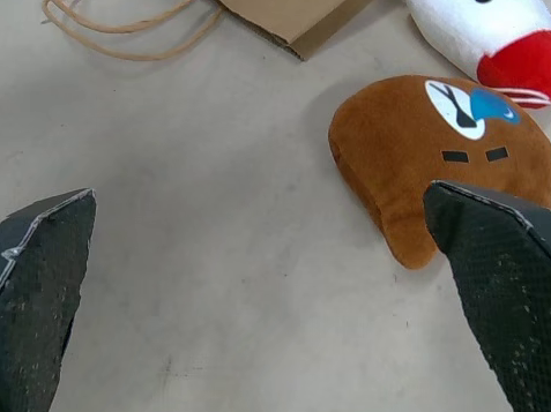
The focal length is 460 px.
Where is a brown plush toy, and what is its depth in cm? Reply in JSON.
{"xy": [409, 132], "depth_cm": 18.5}
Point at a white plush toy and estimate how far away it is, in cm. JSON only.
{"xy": [478, 14], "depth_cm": 23.1}
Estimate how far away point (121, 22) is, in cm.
25.7
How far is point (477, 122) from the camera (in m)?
0.183
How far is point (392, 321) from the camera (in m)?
0.176
